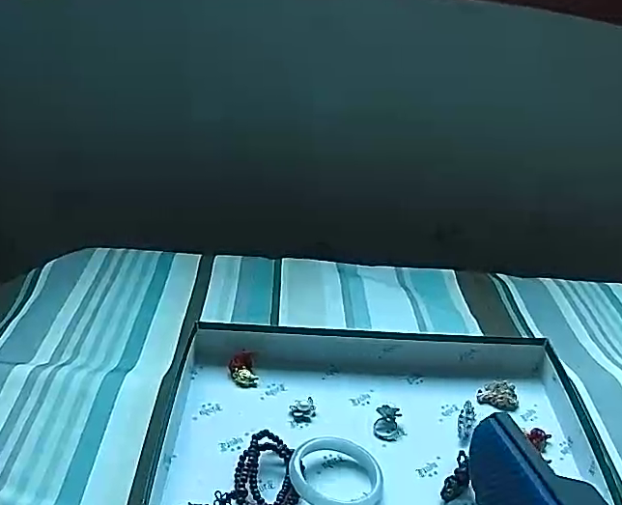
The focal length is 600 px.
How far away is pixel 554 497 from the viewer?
0.087 metres

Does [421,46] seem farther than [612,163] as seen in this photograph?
No

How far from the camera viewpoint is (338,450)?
0.430m

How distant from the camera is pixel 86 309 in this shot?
609mm

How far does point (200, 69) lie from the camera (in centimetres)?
84.1

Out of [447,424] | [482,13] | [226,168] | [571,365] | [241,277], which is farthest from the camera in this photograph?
[226,168]

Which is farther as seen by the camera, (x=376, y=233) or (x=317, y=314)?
(x=376, y=233)

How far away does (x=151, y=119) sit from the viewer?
87.1 centimetres

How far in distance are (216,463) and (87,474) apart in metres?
0.097

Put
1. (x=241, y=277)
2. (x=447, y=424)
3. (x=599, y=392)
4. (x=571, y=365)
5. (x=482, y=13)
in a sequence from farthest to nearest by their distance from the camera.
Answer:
(x=482, y=13) → (x=241, y=277) → (x=571, y=365) → (x=599, y=392) → (x=447, y=424)

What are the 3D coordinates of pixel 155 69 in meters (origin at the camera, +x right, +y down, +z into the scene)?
(-0.228, -0.276, 0.837)

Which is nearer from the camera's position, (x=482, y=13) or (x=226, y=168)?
(x=482, y=13)

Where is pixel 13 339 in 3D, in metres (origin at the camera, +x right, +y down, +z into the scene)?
(-0.306, 0.091, 0.556)

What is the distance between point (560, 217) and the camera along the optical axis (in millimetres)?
979

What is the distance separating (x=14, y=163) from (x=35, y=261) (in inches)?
7.30

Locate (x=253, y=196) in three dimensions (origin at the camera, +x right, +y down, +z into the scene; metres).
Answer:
(-0.090, -0.089, 0.938)

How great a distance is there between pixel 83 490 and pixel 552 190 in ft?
2.817

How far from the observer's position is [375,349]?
529 mm

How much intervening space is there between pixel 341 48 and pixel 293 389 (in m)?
0.538

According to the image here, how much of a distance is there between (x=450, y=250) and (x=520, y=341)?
1.555 ft

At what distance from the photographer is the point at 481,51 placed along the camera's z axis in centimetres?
84.4

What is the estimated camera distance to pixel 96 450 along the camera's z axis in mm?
414

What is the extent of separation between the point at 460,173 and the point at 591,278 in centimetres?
35.4
